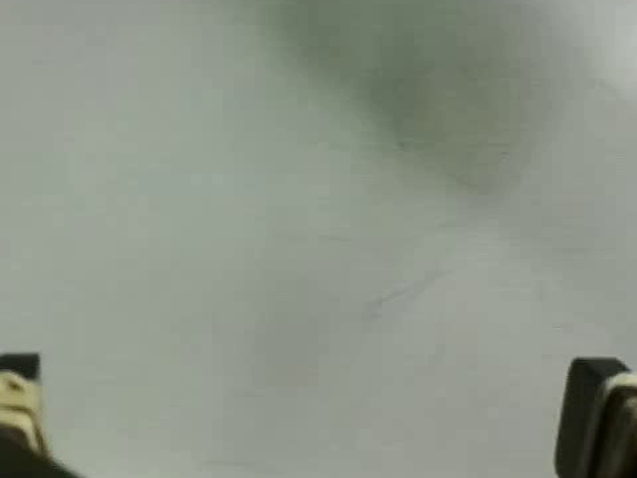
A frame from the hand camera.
In this picture, how far from the camera is point (51, 401), in centimetres? Digits only. 43.0
What distance separates point (435, 145) from the camera, in centimetres? Digits only. 39.9
Please report the distance between the lens and point (629, 472). Measure in centimetres. Digits only. 15.3
Which one is farther, camera-wise: point (365, 33) or point (313, 393)? point (313, 393)
